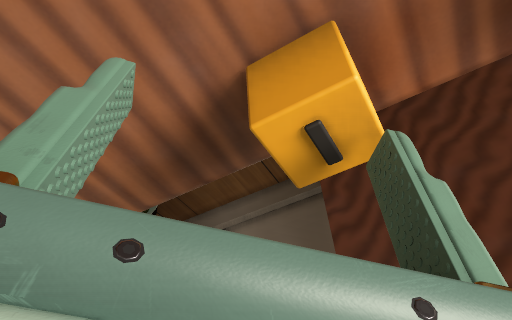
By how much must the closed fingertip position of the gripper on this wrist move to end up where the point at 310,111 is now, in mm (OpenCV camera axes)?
(21, -3, 6)

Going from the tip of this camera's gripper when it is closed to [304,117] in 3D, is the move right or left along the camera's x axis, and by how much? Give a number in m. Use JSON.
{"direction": "right", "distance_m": 0.019}

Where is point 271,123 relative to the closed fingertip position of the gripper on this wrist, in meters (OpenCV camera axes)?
(0.005, 0.001, 0.009)

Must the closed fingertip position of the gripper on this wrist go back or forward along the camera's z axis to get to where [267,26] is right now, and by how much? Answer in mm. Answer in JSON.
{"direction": "forward", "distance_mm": 31}

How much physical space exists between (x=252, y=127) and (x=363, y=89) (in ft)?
0.158

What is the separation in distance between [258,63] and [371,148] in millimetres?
70

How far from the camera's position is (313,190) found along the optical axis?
4.563 feet

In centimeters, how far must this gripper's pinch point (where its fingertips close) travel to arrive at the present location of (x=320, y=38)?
5.4

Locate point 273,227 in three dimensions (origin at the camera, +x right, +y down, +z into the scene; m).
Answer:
(0.066, 0.253, 1.418)

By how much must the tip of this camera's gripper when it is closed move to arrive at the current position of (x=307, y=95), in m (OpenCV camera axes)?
(0.020, -0.010, 0.003)

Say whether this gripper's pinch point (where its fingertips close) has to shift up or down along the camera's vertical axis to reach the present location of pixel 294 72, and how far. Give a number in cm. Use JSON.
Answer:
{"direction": "up", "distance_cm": 2.3}

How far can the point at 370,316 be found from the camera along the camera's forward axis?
6.1cm

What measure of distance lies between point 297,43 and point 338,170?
65 mm

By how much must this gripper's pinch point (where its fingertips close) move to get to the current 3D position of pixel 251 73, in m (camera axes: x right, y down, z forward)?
(-0.004, -0.027, 0.038)

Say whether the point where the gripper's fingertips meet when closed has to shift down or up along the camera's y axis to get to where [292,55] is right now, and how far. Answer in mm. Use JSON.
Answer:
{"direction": "up", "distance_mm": 33}

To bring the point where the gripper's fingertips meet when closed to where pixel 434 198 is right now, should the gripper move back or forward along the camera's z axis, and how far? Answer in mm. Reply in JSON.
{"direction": "back", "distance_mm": 34}

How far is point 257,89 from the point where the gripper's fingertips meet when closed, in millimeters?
30

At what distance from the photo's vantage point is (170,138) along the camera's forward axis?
0.231 meters

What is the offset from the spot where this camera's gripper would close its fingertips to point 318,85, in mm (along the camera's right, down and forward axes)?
(24, -14, 3)

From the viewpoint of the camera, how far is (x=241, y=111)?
21.9 centimetres
